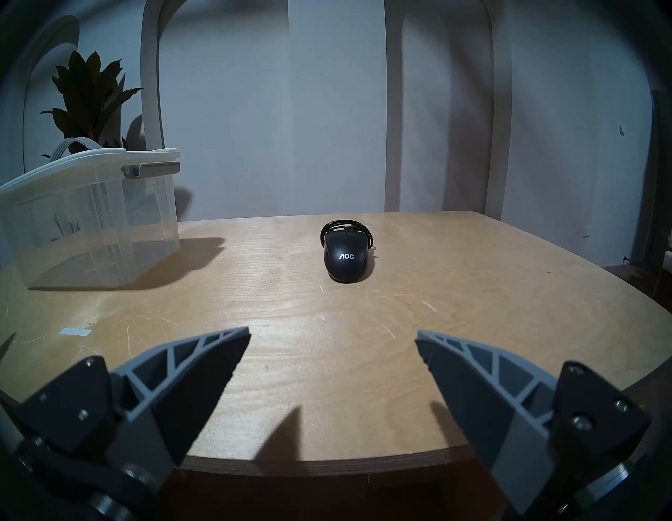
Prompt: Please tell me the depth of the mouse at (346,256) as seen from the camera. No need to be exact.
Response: approx. 1 foot

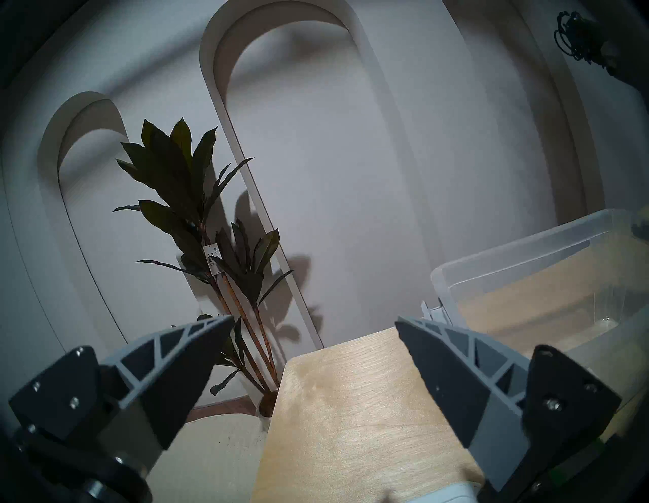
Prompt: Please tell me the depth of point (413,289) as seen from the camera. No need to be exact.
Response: approx. 5 feet

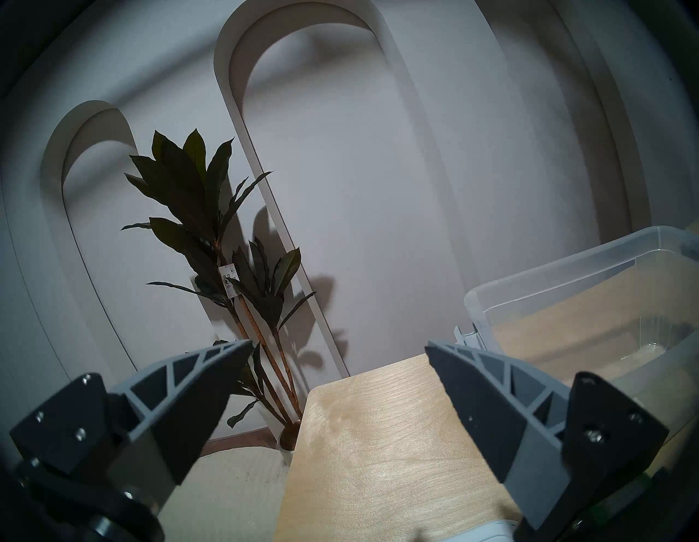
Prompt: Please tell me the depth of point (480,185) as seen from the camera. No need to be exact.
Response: approx. 4 feet

